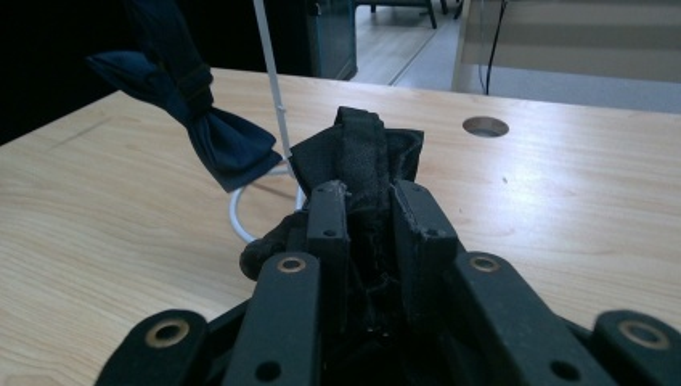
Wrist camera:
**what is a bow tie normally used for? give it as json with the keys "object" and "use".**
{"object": "bow tie", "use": "worn around the neck as a dressy accessory"}

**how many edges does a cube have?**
a cube has 12 edges.

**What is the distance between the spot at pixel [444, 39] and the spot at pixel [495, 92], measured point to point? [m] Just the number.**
1.005

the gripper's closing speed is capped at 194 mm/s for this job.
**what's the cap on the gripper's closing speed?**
the closing speed is capped at 194 mm/s.

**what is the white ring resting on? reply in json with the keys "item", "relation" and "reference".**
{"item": "white ring", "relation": "on", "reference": "wooden table"}

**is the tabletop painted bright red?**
no, it's a light wood colour

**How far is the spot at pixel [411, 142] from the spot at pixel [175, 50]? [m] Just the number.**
0.126

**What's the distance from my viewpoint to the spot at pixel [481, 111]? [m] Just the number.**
0.424

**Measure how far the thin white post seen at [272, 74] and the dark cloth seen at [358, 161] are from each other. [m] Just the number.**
0.159

